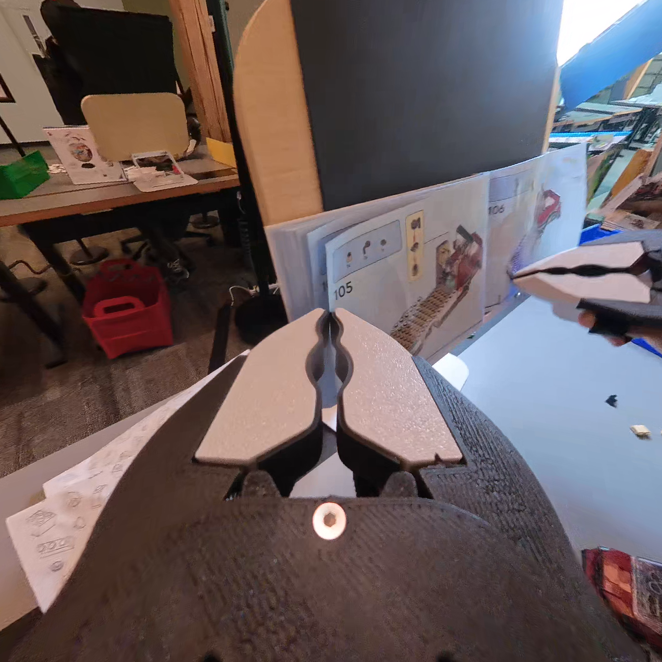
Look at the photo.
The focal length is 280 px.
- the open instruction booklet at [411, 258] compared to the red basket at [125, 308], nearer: The open instruction booklet.
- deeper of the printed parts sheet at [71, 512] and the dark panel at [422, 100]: The printed parts sheet.
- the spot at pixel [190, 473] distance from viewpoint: 0.061 m.
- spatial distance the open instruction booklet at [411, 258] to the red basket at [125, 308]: 1.508 m.
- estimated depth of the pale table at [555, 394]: 0.409 m.
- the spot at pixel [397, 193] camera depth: 0.172 m.
